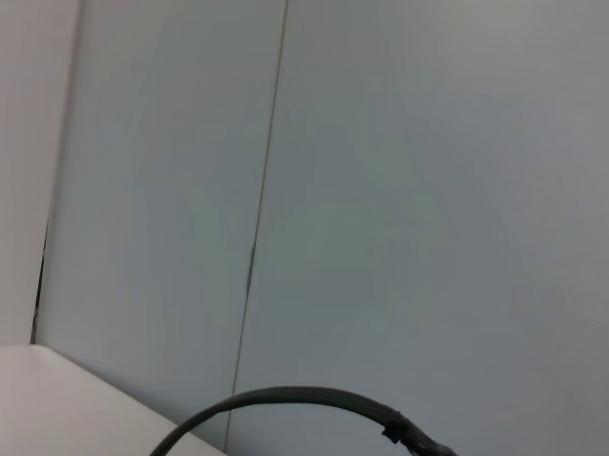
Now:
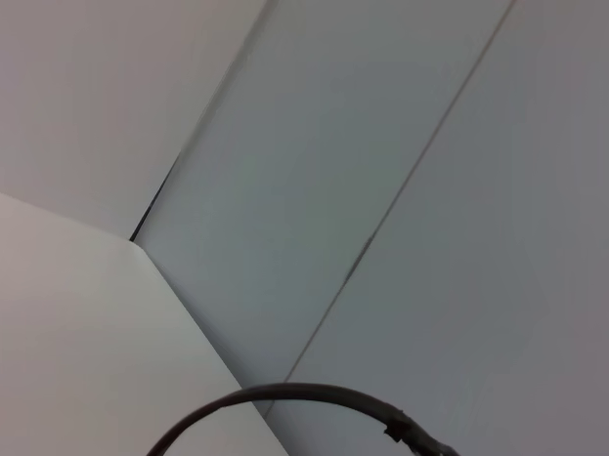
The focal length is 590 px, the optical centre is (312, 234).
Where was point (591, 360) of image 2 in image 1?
[467, 278]
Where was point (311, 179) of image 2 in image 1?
[180, 215]
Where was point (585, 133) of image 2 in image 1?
[390, 88]
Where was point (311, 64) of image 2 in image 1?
[138, 110]
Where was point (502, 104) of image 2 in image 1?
[317, 87]
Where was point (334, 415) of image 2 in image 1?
[283, 421]
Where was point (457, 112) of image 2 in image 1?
[283, 108]
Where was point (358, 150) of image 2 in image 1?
[212, 173]
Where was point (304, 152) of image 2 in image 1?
[164, 193]
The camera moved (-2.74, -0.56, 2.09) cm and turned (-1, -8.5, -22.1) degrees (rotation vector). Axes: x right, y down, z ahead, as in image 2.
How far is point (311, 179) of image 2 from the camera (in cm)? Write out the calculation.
Match in image 1: (180, 215)
Lens distortion: small
Without the rotation = (180, 215) rotated by (1, 8.5, 22.1) degrees = (286, 175)
Disparity in x = 286 - 311 = -25 px
Pixels from centre = 286 - 312 = -26 px
Depth = (focal length * move right - pixels from centre * move ahead) / disparity = (590 * (-2.74) - (-26) * 2.09) / (-25) = (-1616.6 - (-54.34)) / (-25) = -1562.26 / (-25) = 62.5 cm
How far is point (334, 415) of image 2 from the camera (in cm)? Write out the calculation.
Match in image 1: (283, 421)
Lens distortion: small
Without the rotation = (283, 421) rotated by (1, 8.5, 22.1) degrees = (303, 401)
Disparity in x = 303 - 334 = -31 px
Pixels from centre = 303 - 312 = -9 px
Depth = (focal length * move right - pixels from centre * move ahead) / disparity = (590 * (-2.74) - (-9) * 2.09) / (-31) = (-1616.6 - (-18.81)) / (-31) = -1597.79 / (-31) = 51.5 cm
